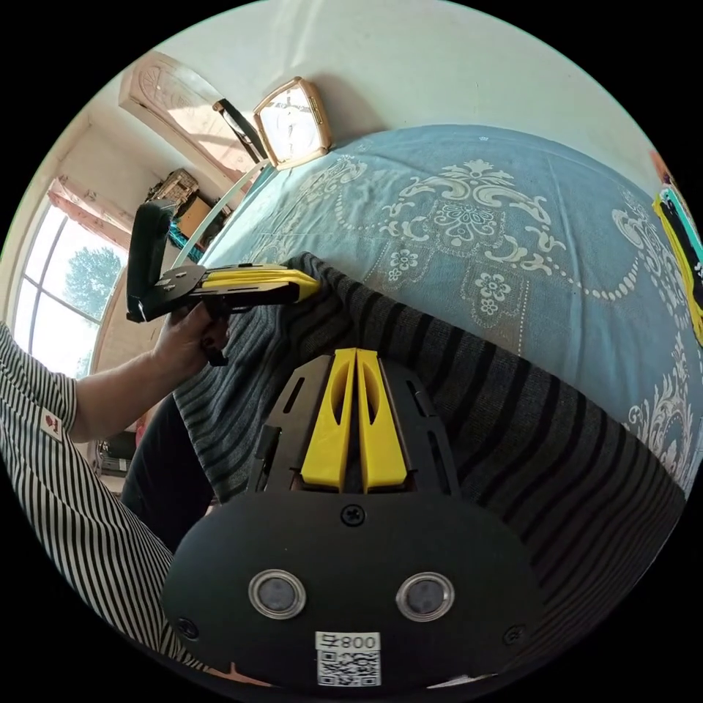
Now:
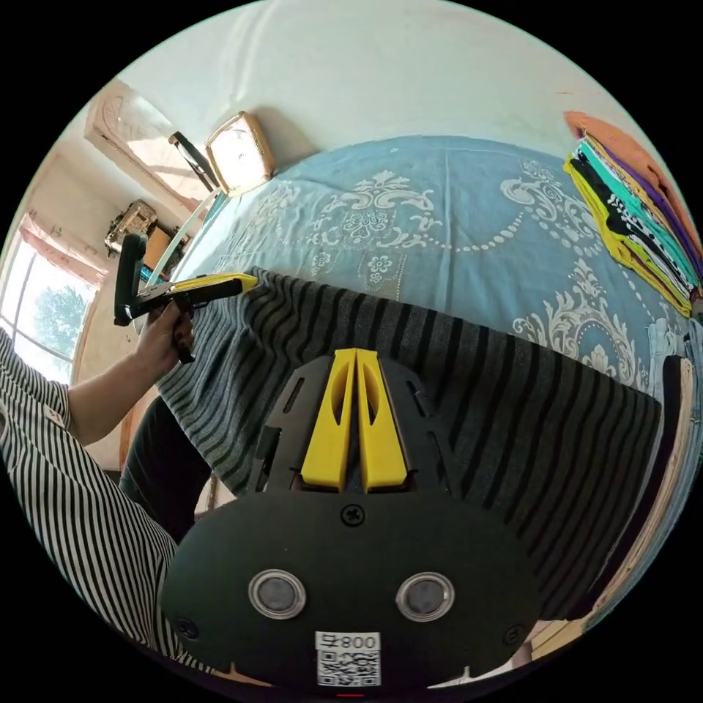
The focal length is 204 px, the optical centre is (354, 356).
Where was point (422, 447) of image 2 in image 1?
on the gripper
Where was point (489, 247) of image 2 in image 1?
[616, 297]
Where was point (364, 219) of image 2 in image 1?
[462, 214]
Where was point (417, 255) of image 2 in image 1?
[542, 286]
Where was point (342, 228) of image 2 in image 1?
[432, 221]
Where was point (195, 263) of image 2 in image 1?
[232, 239]
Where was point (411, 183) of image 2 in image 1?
[516, 182]
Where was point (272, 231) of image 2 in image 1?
[330, 211]
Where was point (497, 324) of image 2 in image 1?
[618, 409]
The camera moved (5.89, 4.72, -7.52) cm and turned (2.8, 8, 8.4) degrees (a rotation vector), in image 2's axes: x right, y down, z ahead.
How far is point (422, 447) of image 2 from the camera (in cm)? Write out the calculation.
Same point in image 1: it moves with the camera, so can't triangulate
Depth ~ 6.7 cm
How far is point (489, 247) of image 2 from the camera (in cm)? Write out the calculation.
Same point in image 1: (616, 297)
Lens distortion: too large to triangulate
Depth ~ 19.4 cm
